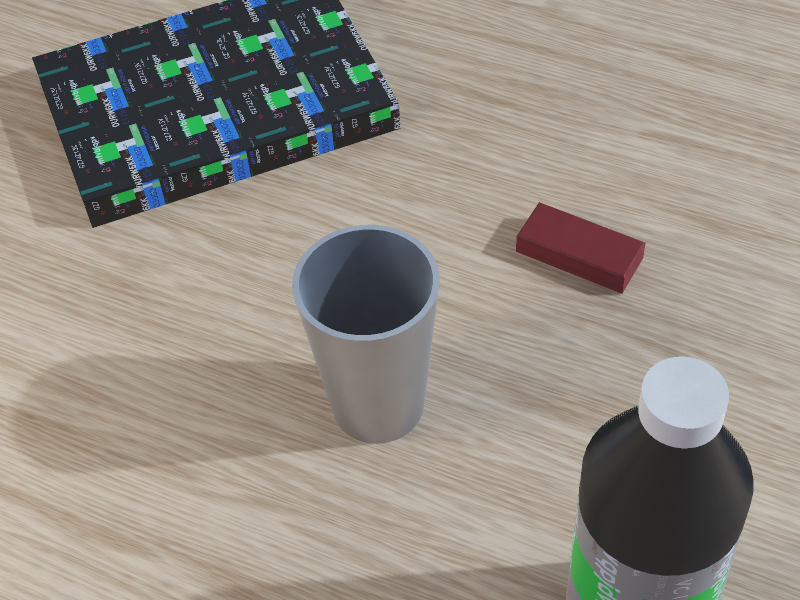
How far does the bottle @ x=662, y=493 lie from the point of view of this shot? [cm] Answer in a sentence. The depth is 49.9 centimeters.
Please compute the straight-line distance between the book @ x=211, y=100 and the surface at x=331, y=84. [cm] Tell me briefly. Around 7.2 centimeters.
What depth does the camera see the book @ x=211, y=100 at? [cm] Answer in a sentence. It's roughly 82.1 centimeters from the lens.
